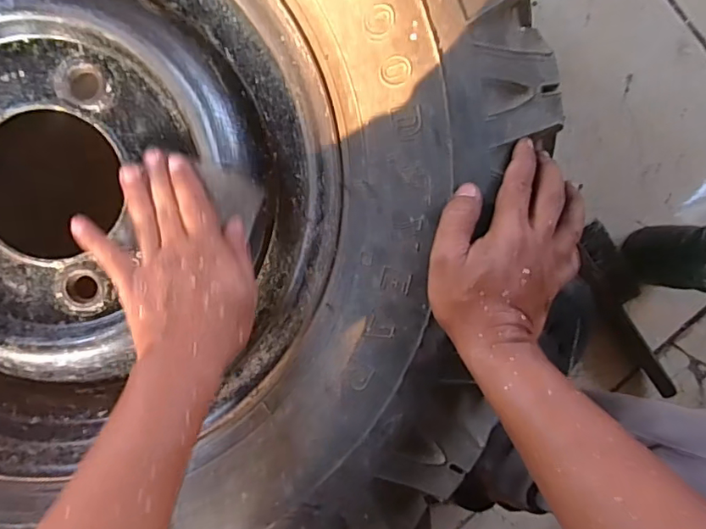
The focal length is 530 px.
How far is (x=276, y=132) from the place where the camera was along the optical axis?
1.479ft

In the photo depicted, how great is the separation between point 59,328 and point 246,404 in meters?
0.161

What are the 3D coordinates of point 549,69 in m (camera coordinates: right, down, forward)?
(0.144, -0.141, 0.389)

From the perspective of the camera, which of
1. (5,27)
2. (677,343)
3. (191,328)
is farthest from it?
(677,343)

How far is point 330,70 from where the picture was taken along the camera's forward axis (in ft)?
1.299

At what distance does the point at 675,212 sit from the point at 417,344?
0.404 metres

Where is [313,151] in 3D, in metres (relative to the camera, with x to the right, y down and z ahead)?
(-0.029, -0.086, 0.415)

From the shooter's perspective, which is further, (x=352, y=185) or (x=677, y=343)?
(x=677, y=343)

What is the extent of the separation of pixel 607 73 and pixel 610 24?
5.1 cm

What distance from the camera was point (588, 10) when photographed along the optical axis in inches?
22.73

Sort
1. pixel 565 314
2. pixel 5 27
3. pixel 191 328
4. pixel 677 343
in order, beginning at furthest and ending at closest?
pixel 677 343
pixel 565 314
pixel 5 27
pixel 191 328

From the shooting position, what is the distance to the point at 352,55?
0.385 meters

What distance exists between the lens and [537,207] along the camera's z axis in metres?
0.371

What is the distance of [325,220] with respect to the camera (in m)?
0.414

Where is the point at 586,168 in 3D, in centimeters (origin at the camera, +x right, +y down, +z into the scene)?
(26.3, -10.7, 59.2)

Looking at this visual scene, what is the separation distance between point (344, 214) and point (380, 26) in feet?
0.435

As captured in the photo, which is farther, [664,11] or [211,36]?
[664,11]

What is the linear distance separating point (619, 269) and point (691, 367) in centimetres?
16.7

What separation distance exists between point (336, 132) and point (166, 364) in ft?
0.670

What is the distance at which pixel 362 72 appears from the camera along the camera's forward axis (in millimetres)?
384

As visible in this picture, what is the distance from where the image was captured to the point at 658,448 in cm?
38.6

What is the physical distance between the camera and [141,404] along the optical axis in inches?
13.43

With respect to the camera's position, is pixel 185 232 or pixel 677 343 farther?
pixel 677 343
